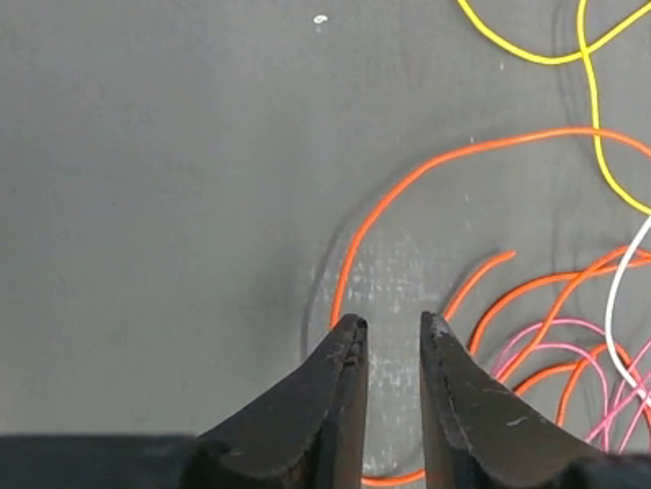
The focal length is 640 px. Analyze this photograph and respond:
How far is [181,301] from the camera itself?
0.567ft

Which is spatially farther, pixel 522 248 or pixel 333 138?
pixel 522 248

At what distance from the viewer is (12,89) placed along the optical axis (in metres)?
0.161

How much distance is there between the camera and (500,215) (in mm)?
206

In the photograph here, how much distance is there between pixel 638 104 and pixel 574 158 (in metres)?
0.038

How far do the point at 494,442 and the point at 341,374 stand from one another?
0.035m

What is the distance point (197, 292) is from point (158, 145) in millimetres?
40

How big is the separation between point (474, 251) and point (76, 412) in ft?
0.402

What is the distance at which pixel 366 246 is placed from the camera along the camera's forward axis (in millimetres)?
191

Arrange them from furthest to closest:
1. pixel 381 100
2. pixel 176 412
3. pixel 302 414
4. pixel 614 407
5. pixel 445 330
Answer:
pixel 614 407, pixel 381 100, pixel 176 412, pixel 445 330, pixel 302 414

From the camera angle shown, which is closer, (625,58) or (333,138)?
(333,138)

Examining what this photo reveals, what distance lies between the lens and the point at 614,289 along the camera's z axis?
7.87 inches

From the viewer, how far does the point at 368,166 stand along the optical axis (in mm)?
191

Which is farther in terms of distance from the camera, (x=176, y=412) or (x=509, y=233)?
(x=509, y=233)

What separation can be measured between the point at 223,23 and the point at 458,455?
144mm

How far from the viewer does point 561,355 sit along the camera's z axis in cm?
21.3

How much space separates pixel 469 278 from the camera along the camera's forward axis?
20.1 cm

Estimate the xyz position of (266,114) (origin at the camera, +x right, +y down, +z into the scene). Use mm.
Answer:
(-16, -36, 181)

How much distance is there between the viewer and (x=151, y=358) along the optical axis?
0.559ft

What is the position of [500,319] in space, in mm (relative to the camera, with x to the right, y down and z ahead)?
(57, 24, 205)

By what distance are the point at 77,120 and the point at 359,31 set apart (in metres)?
0.083

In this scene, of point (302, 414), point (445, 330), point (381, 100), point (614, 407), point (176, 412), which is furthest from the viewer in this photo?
point (614, 407)

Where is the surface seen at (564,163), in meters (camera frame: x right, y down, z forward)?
(0.083, -0.028, 0.215)
